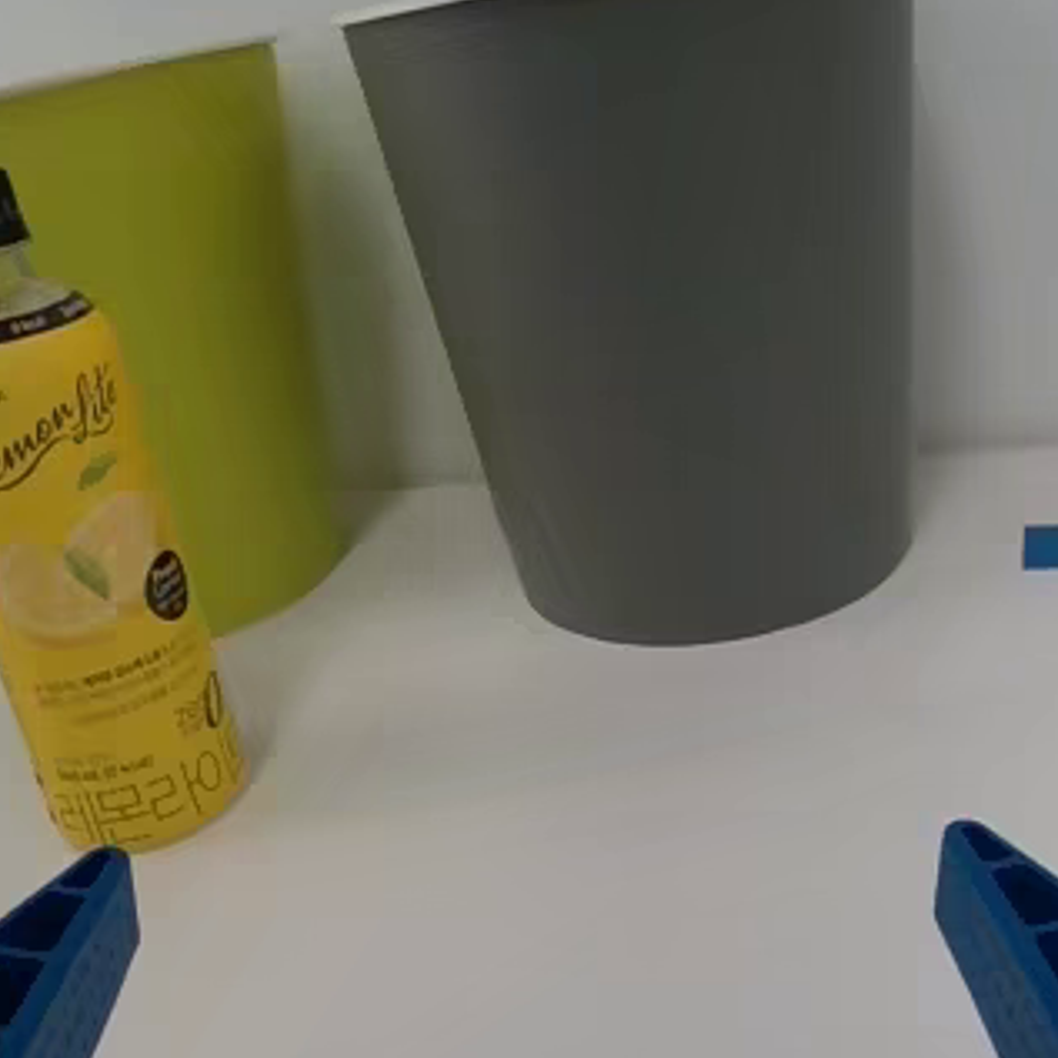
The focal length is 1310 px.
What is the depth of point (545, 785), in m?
0.41
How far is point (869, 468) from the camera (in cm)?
47.1
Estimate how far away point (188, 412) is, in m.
0.52
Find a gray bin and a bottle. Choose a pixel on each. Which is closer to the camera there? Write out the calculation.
Gray bin: pixel (669, 278), depth ≈ 41.5 cm
Bottle: pixel (25, 418), depth ≈ 35.5 cm
Compare the depths: 35.5 < 41.5
Closer to the camera: bottle
